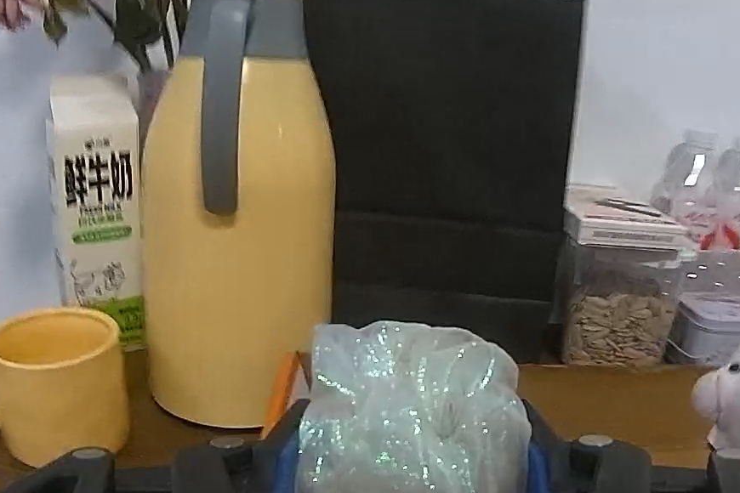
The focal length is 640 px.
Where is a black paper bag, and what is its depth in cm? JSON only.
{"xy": [451, 167], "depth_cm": 52.3}
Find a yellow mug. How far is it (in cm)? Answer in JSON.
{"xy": [53, 396], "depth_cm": 33.0}
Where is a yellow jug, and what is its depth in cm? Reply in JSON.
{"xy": [239, 234], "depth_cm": 38.0}
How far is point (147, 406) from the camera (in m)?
0.433
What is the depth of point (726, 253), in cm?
60.7
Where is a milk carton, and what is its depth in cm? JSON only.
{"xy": [94, 210], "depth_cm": 46.3}
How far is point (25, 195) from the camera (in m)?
0.629
